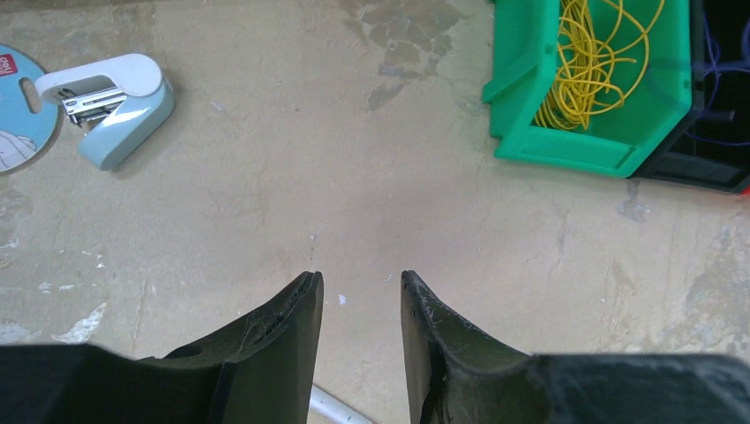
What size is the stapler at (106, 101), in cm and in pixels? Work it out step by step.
Actual size ≈ 6.1 cm
Edges: (74, 124), (158, 66)
Size in the image = √((158 - 74)² + (124 - 66)²) = 102 px
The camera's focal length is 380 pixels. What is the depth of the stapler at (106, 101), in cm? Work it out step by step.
Depth = focal length × actual size / size in the image = 380 × 6.1 / 102 = 22.7 cm
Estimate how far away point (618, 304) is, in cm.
32.5
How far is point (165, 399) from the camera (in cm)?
4.5
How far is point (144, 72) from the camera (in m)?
0.220
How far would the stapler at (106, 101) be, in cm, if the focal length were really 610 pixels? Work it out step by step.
Depth = focal length × actual size / size in the image = 610 × 6.1 / 102 = 36.5 cm
